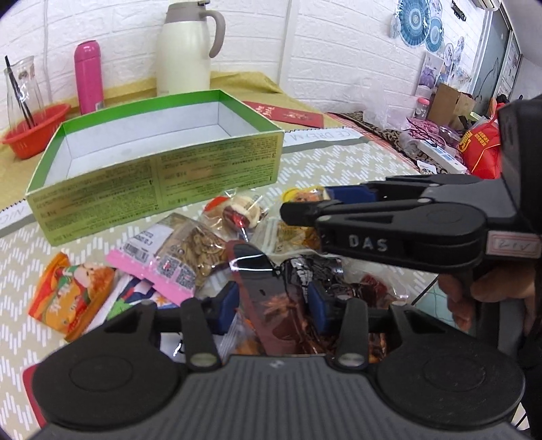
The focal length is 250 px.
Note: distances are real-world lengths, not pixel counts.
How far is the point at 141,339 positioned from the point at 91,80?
1.891 ft

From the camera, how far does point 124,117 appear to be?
31.9cm

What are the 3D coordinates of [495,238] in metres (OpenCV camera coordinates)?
(0.091, 0.006, 0.077)

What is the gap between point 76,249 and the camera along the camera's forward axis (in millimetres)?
189

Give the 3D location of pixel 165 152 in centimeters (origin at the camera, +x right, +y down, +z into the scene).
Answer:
(-10.2, -6.5, 20.3)

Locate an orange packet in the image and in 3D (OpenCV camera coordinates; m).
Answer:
(71, 294), at (-0.156, 0.052, 0.135)

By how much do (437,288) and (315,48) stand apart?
2.618ft

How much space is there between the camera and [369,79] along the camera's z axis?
2.893 feet

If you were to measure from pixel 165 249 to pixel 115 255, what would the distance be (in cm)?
4.3

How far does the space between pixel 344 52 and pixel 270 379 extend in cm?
98.5

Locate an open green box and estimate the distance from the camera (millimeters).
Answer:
[162,183], 223 millimeters

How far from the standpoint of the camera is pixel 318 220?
135mm

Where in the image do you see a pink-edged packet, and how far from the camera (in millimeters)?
(176, 257), 160 millimeters

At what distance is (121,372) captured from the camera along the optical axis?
0.05 m

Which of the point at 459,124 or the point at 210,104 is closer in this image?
the point at 210,104

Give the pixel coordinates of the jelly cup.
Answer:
(301, 196)

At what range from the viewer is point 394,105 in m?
1.07

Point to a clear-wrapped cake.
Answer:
(240, 213)

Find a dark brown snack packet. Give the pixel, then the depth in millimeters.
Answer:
(261, 271), 160 millimeters

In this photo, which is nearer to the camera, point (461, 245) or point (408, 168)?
point (461, 245)

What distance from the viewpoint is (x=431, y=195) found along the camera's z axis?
0.425 feet

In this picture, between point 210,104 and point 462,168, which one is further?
point 462,168

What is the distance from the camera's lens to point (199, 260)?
0.17 metres
